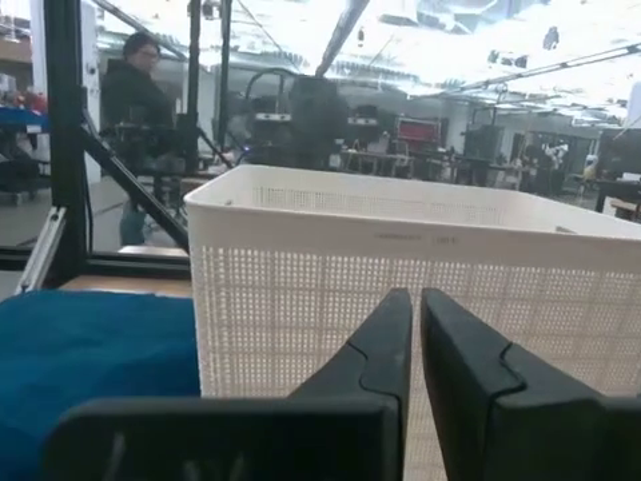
Looking down the gripper's axis, the fingertips are behind the tub at x=488, y=294 by 16.3 centimeters.
For the fingers to line up with the tub at x=488, y=294, the hand should shift 6.2 centimeters to the right.
